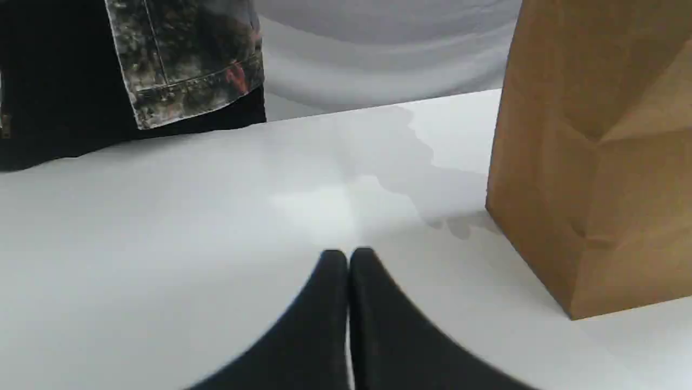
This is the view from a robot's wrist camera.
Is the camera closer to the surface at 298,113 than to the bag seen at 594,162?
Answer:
No
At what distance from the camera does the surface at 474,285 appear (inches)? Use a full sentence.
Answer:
The surface at 474,285 appears at a camera distance of 15.1 inches.
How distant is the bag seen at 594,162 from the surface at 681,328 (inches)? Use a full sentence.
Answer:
Measured in 3D, the distance from the surface at 681,328 to the bag seen at 594,162 is 5.8 inches.
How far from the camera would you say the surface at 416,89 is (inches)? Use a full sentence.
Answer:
The z-distance from the camera to the surface at 416,89 is 55.1 inches.
